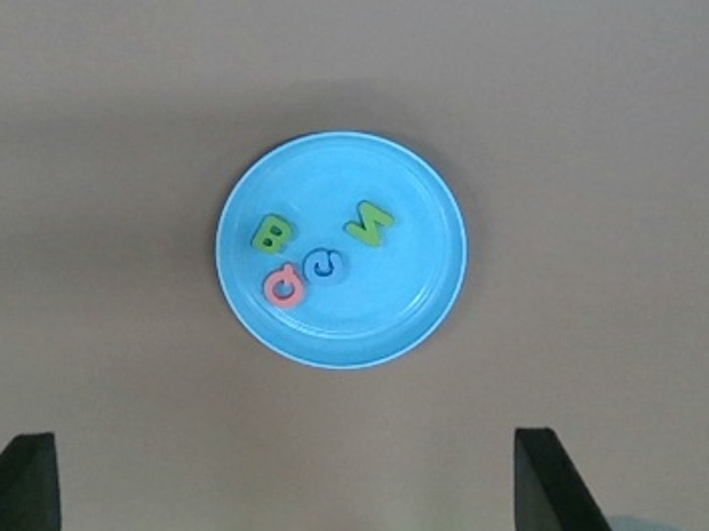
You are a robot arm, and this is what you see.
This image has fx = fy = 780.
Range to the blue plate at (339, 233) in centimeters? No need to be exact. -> About 63 cm
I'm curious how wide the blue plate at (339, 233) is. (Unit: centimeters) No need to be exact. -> About 20 cm
